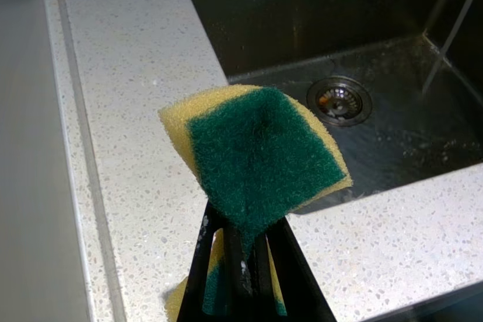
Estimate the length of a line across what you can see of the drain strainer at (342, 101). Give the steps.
Actual span ≈ 11.6 cm
Endpoints: (307, 101), (370, 101)
Span in the image = 370 - 307 = 63 px
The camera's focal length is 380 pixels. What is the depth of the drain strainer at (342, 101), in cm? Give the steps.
Depth = focal length × actual span / span in the image = 380 × 11.6 / 63 = 70.0 cm
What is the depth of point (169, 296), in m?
0.27
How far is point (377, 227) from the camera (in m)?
0.29
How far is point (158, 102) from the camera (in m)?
0.36
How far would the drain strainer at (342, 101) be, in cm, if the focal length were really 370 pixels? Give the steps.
Depth = focal length × actual span / span in the image = 370 × 11.6 / 63 = 68.1 cm
